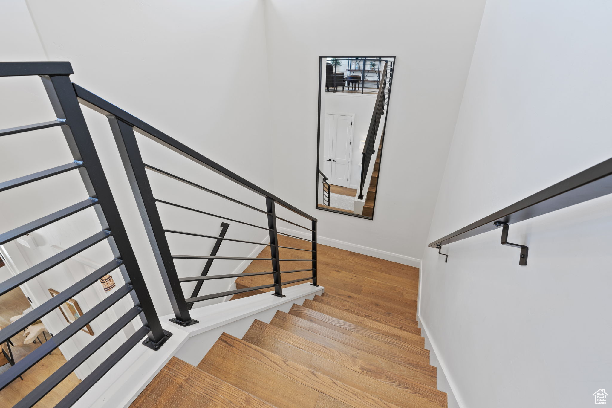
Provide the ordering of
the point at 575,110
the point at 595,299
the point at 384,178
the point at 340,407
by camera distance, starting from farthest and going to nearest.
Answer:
the point at 384,178
the point at 340,407
the point at 575,110
the point at 595,299

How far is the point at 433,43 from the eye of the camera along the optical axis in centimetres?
238

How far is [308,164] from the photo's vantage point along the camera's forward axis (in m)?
3.38

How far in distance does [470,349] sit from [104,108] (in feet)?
5.29

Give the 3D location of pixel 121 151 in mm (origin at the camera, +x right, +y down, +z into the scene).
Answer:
(-523, -149, 798)

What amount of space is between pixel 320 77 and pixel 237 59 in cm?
83

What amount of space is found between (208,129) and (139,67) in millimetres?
714

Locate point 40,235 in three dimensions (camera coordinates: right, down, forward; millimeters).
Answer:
(-1392, 163, 1473)

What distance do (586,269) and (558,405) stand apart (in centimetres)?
34

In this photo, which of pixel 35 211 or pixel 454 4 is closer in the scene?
pixel 35 211

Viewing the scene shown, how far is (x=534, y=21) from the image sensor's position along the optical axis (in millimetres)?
1120

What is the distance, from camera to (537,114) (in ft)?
3.24

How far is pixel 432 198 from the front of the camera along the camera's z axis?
2.97m

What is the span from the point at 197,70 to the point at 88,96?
64.6 inches

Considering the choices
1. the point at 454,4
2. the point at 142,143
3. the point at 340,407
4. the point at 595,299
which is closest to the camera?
the point at 595,299

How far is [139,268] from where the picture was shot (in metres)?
0.84

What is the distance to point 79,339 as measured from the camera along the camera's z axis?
6.29ft

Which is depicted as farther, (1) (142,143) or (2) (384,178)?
(2) (384,178)

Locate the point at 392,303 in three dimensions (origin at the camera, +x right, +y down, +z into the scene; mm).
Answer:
(918, 1055, 2971)

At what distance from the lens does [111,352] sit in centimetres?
196

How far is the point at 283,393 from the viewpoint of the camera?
1.13 m

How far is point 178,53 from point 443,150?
2.38m

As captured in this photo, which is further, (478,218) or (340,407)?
(478,218)
